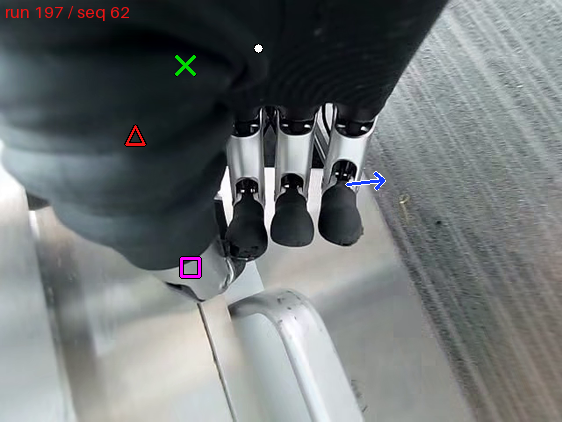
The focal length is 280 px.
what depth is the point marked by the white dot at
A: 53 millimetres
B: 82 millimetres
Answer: A: 53 millimetres
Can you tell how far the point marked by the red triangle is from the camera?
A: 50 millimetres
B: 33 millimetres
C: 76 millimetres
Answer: A: 50 millimetres
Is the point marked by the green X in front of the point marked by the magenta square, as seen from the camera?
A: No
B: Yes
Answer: B: Yes
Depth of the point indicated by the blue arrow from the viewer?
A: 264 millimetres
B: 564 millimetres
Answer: B: 564 millimetres
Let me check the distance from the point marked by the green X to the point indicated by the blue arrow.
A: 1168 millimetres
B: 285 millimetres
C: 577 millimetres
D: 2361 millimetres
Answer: C: 577 millimetres
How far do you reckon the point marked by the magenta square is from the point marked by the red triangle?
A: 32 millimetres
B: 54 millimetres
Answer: B: 54 millimetres
